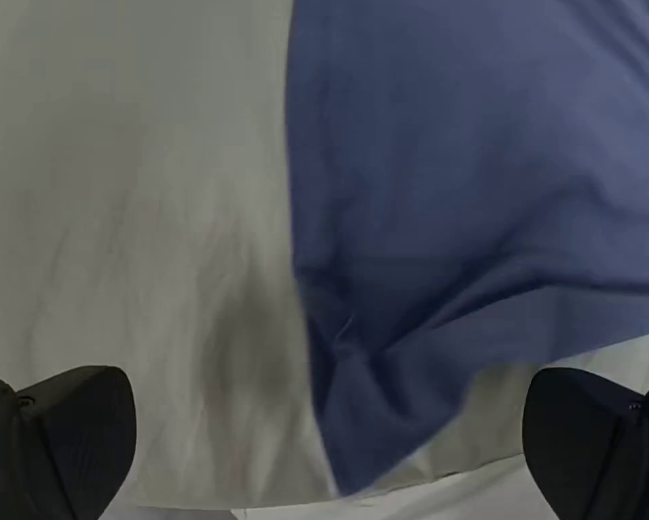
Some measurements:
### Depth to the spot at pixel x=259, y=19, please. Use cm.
Looks like 16.9 centimeters.

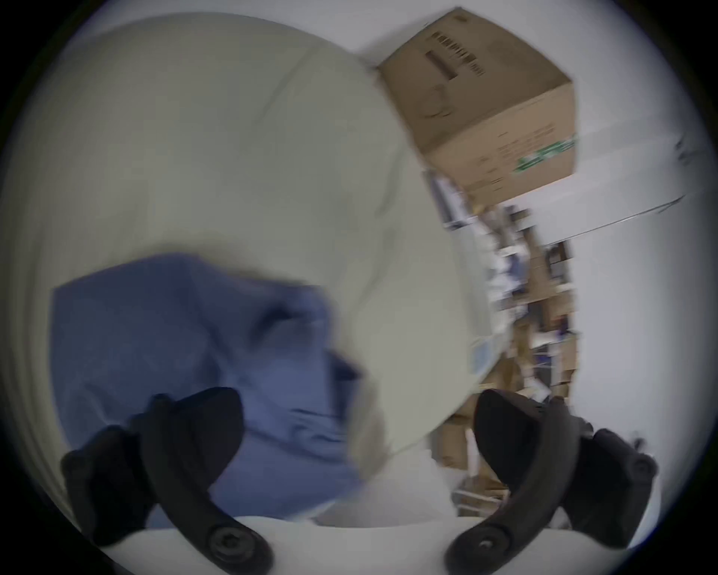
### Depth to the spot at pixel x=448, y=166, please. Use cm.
Looks like 52.6 centimeters.

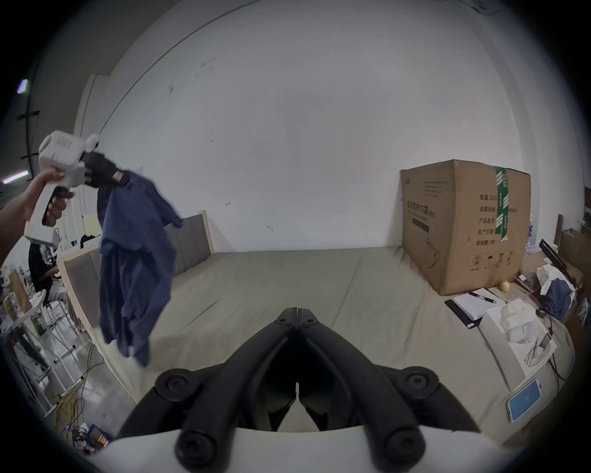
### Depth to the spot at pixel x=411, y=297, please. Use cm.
Looks like 53.9 centimeters.

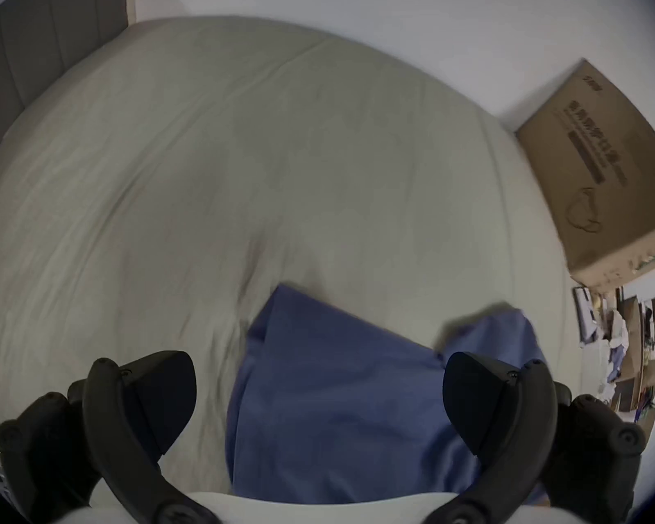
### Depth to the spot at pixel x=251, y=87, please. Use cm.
Looks like 26.6 centimeters.

